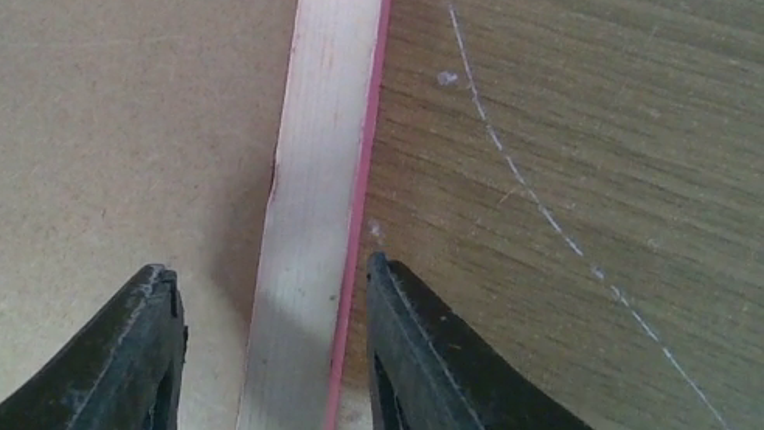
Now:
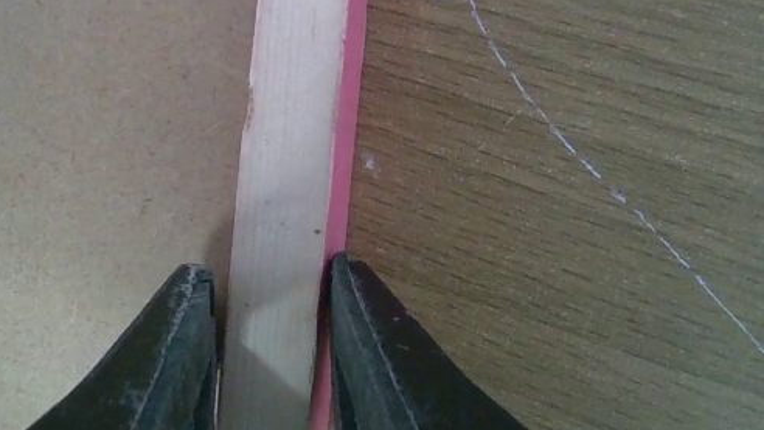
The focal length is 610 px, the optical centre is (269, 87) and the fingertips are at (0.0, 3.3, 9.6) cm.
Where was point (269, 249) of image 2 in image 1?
[287, 313]
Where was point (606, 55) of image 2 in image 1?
[590, 145]
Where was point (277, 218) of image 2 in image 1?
[296, 284]
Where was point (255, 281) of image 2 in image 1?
[273, 341]
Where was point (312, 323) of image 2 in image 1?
[324, 381]
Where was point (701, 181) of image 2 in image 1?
[670, 263]
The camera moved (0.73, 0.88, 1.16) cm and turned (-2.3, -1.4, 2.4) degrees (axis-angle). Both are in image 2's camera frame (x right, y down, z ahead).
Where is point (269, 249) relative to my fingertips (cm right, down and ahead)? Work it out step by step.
Match in image 1: (287, 313)
Lens distortion: small
Without the rotation = (287, 313) rotated by (2.3, 1.4, -2.4) degrees = (310, 285)
Parallax in x = 310 − 269 = 41 px
Pixels from centre = 310 − 269 = 41 px
Depth = (focal length × move right − pixels from centre × move ahead) ÷ parallax = (610 × 0.73 − 41 × 1.16) ÷ 41 = (445.3 − 47.56) ÷ 41 = 397.74 ÷ 41 = 9.7 cm
Right of the camera = (x − centre x) × depth ÷ focal length = (269 − 269) × 9.7 ÷ 610 = 0.0 cm
Down from the camera = (y − centre y) × depth ÷ focal length = (249 − 87) × 9.7 ÷ 610 = 2.6 cm
Offset = (right, down, depth) − fingertips = (0.0, 2.6, 9.7) − (0.0, 3.3, 9.6) = (0.0, -0.7, 0.1) cm
Between the fingers? yes
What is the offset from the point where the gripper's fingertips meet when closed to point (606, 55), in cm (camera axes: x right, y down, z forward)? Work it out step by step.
Match in image 1: (590, 145)
Lens distortion: small
Without the rotation = (590, 145) rotated by (2.3, 1.4, -2.4) degrees = (610, 107)
Parallax in y = 107 − 55 = 52 px
Pixels from centre = 107 − 87 = 20 px
Depth = (focal length × move down − pixels from centre × move ahead) ÷ parallax = (610 × 0.88 − 20 × 1.16) ÷ 52 = (536.8 − 23.2) ÷ 52 = 513.6 ÷ 52 = 9.9 cm
Right of the camera = (x − centre x) × depth ÷ focal length = (606 − 269) × 9.9 ÷ 610 = 5.5 cm
Down from the camera = (y − centre y) × depth ÷ focal length = (55 − 87) × 9.9 ÷ 610 = -0.5 cm
Offset = (right, down, depth) − fingertips = (5.5, -0.5, 9.9) − (0.0, 3.3, 9.6) = (5.5, -3.8, 0.3) cm
Between the fingers? no
